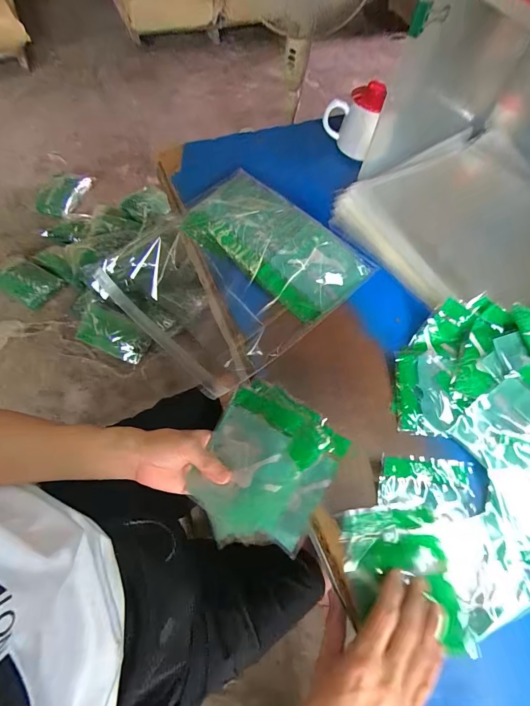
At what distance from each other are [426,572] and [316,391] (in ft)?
0.725

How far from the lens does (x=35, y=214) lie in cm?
157.1

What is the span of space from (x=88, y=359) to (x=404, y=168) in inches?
44.68

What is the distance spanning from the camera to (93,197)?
1.566m

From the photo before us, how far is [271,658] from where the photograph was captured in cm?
87.6

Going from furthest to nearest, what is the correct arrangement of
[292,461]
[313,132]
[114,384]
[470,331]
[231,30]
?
[231,30], [114,384], [313,132], [470,331], [292,461]

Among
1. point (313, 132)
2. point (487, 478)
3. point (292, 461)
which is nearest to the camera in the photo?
point (292, 461)

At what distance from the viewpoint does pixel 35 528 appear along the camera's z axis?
37.0 centimetres

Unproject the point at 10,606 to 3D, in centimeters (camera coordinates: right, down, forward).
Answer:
(-19.3, 19.3, 26.7)

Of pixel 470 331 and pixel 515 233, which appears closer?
pixel 470 331

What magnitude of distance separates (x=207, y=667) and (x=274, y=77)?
88.29 inches

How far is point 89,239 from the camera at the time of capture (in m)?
1.333

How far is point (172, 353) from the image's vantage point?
1302mm

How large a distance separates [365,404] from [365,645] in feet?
0.789

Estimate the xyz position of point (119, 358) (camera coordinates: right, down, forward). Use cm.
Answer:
(-51.5, 1.8, 124.7)

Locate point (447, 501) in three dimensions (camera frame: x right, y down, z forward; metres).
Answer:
(0.206, 0.168, 0.396)

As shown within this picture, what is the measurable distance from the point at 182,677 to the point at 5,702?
0.274 metres

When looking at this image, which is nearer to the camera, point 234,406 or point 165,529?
point 234,406

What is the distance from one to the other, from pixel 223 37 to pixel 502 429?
8.793ft

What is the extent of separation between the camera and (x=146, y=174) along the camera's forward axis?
171.5cm

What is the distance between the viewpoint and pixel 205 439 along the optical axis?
0.436 meters

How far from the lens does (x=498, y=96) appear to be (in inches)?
24.76

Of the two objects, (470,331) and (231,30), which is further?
(231,30)
